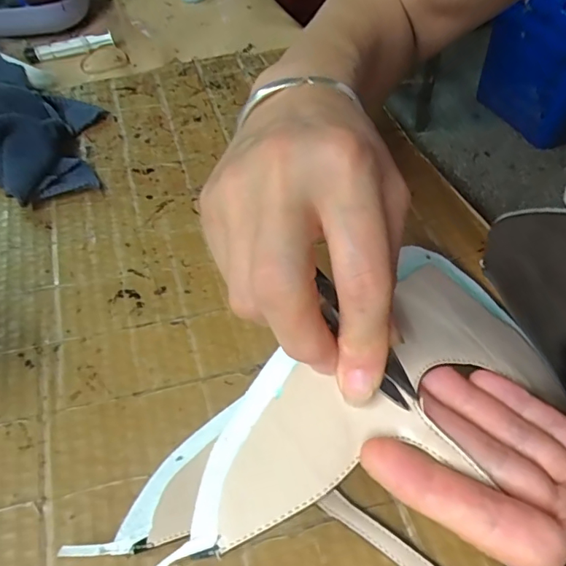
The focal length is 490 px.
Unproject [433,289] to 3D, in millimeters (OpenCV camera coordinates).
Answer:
(72, 3, 234)

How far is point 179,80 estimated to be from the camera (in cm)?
43.1

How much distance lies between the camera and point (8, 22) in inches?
18.59

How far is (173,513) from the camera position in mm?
209

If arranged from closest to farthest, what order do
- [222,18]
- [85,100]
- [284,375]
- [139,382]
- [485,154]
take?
1. [284,375]
2. [139,382]
3. [85,100]
4. [222,18]
5. [485,154]

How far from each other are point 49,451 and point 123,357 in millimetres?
57

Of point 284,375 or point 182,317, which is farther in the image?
point 182,317

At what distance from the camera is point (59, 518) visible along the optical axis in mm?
213

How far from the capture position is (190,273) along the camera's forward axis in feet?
0.982

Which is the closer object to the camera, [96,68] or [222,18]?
[96,68]

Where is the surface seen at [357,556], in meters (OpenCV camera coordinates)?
(0.031, 0.114, 0.205)

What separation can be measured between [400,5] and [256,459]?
0.975 ft

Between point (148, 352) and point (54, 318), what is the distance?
6.1 centimetres

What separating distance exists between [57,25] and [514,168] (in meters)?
1.586

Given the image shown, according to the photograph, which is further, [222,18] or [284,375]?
[222,18]

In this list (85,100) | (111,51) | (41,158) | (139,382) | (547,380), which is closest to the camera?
(547,380)

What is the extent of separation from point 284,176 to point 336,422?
0.088 metres

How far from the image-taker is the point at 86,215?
1.076ft

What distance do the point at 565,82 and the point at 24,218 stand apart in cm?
176.4

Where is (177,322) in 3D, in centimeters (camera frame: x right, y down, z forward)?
(-6.0, 2.2, 27.7)

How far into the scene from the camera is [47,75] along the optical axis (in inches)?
16.68

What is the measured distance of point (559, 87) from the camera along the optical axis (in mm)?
1598

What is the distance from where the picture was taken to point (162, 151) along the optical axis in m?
0.369
